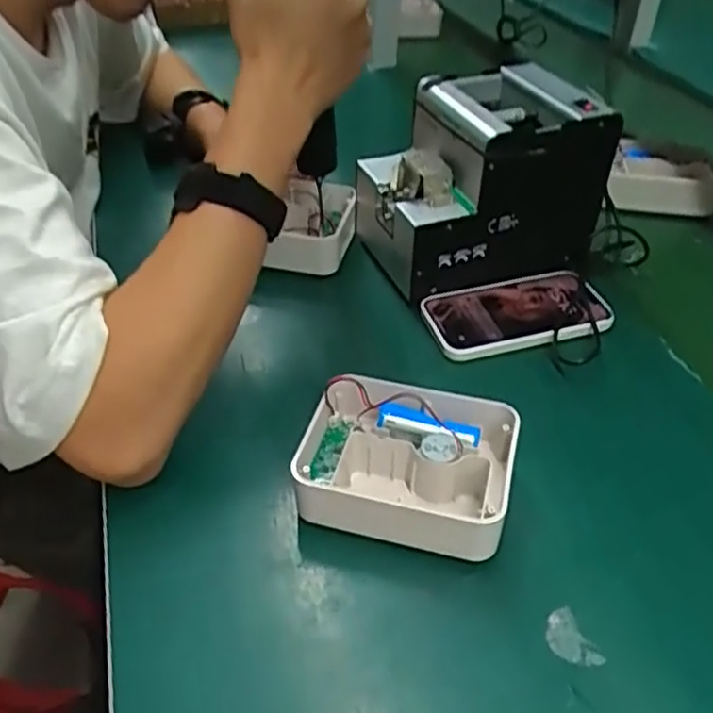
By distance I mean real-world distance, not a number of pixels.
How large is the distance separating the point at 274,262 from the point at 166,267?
203 mm

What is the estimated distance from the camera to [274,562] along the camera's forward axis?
16.13 inches

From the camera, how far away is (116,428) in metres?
0.400

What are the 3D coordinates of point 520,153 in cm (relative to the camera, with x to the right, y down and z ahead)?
(12.5, -15.5, 52.8)

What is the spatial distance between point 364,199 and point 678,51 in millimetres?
801

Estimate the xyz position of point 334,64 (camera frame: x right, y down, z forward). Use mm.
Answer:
(-15, -198, 470)

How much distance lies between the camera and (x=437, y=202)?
0.575 meters

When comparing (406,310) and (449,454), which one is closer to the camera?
(449,454)

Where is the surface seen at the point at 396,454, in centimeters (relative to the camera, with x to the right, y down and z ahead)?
(2.5, 6.1, 43.1)

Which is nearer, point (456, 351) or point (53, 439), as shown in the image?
point (53, 439)

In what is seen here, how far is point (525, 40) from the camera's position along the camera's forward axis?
1.121 metres

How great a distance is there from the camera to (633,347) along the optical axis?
0.554 meters

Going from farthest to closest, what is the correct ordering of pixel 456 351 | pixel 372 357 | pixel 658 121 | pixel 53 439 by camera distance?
pixel 658 121 > pixel 372 357 > pixel 456 351 > pixel 53 439

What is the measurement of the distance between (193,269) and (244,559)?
173 mm

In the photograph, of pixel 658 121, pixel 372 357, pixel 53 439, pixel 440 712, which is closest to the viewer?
pixel 440 712

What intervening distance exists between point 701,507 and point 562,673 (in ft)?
0.471

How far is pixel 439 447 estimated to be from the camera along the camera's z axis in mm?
425

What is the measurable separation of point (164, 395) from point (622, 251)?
1.482ft

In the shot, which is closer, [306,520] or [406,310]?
[306,520]

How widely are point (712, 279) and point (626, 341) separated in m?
0.192

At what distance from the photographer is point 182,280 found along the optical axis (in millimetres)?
395

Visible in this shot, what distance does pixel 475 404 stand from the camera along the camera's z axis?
451mm

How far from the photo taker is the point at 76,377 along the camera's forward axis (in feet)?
1.262
